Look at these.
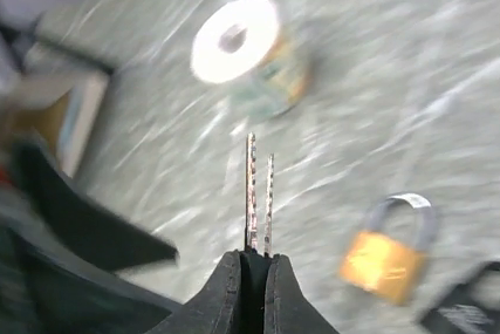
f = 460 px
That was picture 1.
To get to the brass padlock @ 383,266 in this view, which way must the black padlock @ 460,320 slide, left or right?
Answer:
left
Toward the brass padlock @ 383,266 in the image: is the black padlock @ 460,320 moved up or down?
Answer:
up
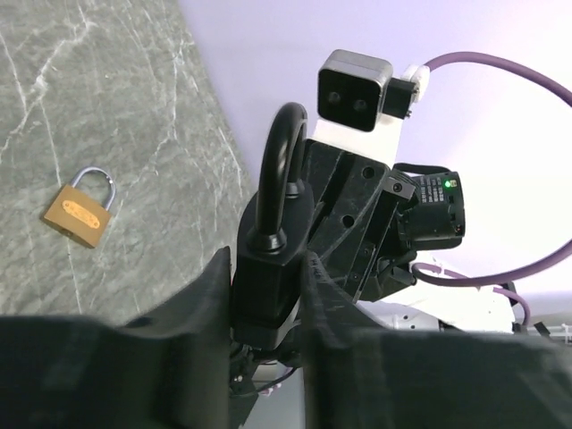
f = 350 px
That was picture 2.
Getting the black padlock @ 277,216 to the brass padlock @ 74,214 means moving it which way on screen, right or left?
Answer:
left
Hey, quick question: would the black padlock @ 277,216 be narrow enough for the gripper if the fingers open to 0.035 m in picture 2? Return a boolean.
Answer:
true
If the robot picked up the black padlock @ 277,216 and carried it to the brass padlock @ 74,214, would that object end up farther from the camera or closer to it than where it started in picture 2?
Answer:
farther
